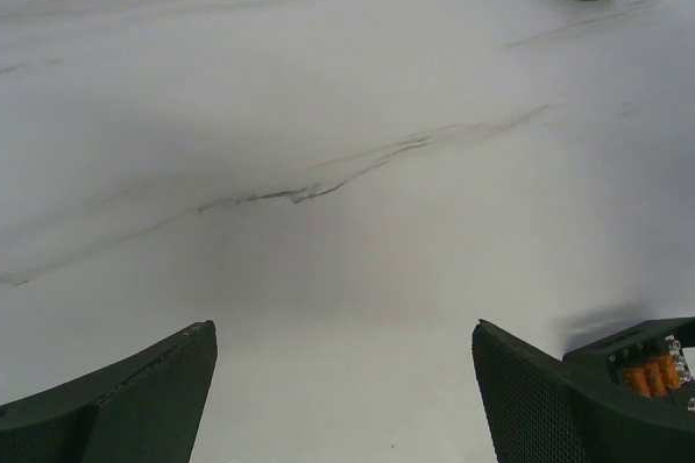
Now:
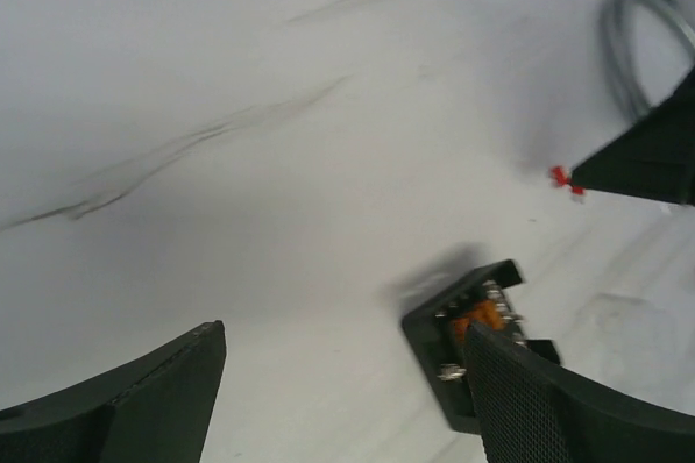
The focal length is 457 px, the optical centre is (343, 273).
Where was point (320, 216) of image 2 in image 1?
[502, 237]
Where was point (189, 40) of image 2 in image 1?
[410, 57]
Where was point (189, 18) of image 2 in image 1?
[414, 37]
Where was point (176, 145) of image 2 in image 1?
[385, 151]
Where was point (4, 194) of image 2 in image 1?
[247, 173]
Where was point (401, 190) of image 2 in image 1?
[585, 224]
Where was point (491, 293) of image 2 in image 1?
[673, 349]
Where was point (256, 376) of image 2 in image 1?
[420, 377]
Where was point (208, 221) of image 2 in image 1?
[402, 224]
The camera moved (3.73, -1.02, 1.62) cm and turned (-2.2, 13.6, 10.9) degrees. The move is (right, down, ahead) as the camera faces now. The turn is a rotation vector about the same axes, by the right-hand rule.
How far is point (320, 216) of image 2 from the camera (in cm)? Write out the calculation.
In image 1: (502, 237)
Lens distortion: small
With the camera's turn undone = (502, 237) rotated by (2.2, -13.6, -10.9) degrees = (378, 203)
Parallax in x = 378 − 320 = 58 px
Pixels from centre = 378 − 343 = 35 px
Depth = (focal length × move right − pixels from centre × move ahead) / parallax = (457 × 3.73 − 35 × 1.62) / 58 = (1704.61 − 56.7) / 58 = 1647.91 / 58 = 28.4 cm
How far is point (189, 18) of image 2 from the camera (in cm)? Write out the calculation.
In image 1: (414, 37)
Lens distortion: small
With the camera's turn undone = (414, 37) rotated by (2.2, -13.6, -10.9) degrees = (257, 15)
Parallax in x = 257 − 189 = 68 px
Pixels from centre = 257 − 343 = -86 px
Depth = (focal length × move right − pixels from centre × move ahead) / parallax = (457 × 3.73 − (-86) × 1.62) / 68 = (1704.61 − (-139.32)) / 68 = 1843.93 / 68 = 27.1 cm
